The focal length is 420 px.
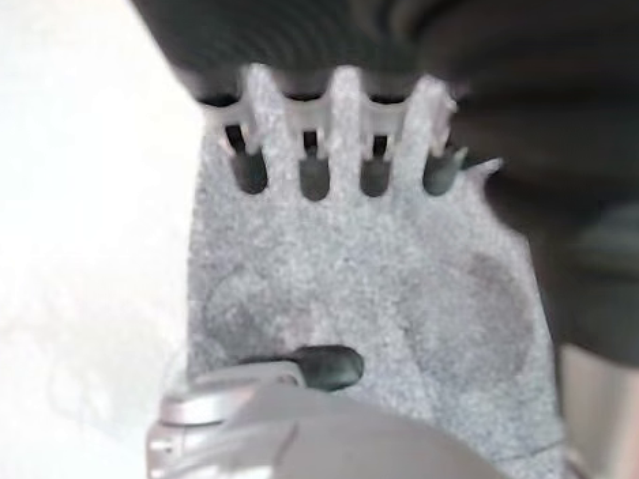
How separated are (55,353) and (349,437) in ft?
2.186

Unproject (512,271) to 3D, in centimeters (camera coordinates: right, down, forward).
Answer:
(31.0, 5.1, 66.9)

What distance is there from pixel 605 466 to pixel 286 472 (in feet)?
0.267

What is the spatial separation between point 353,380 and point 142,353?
12.52 inches

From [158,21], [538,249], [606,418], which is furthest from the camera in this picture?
[158,21]

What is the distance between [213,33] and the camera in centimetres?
11.9

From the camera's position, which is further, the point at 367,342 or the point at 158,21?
the point at 367,342

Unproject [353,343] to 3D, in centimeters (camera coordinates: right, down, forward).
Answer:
(5.2, 16.1, 64.2)

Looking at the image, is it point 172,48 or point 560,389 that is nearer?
point 560,389

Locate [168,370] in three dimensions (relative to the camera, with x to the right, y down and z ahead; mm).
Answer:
(-226, 198, 640)

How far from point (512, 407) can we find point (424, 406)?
0.141 m

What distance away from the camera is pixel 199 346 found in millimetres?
649

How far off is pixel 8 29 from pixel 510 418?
3.247ft

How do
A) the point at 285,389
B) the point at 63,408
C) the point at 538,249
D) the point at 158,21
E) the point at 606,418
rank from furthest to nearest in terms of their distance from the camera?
the point at 63,408 → the point at 285,389 → the point at 158,21 → the point at 606,418 → the point at 538,249

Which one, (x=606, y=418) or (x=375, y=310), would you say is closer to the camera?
(x=606, y=418)

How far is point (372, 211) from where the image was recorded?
2.252 ft

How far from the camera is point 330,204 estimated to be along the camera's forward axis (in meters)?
0.691

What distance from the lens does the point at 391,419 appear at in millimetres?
125

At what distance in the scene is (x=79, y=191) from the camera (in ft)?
2.275

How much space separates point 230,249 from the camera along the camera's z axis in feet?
2.222

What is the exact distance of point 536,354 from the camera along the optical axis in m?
0.645

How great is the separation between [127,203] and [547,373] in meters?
0.705

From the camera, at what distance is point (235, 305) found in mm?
660
